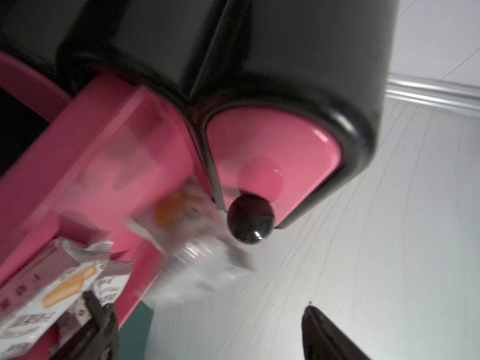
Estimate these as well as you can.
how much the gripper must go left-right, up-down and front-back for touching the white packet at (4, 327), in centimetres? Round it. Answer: Left 9 cm, down 1 cm, forward 0 cm
